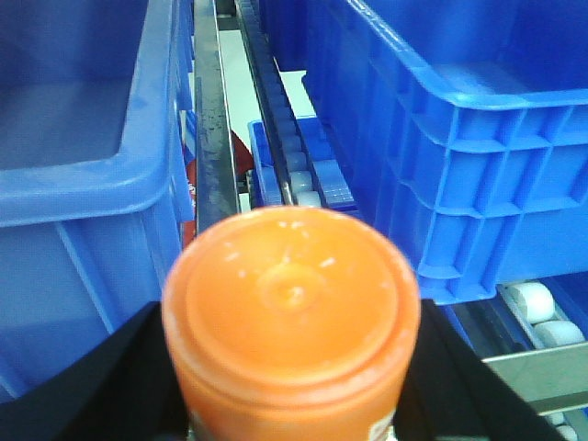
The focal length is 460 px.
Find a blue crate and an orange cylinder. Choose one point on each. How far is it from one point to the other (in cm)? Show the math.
Blue crate: at (95, 197), depth ≈ 17.2 cm
Orange cylinder: at (292, 312), depth ≈ 8.2 cm
Offset across the image ≈ 7.6 cm
Depth offset = 17.2 - 8.2 = 9.0 cm
Total distance = sqrt(offset across the image^2 + depth offset^2) = sqrt(7.6^2 + 9.0^2) = 11.8 cm
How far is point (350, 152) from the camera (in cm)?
45.9
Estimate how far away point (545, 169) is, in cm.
27.7
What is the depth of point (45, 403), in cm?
7.0
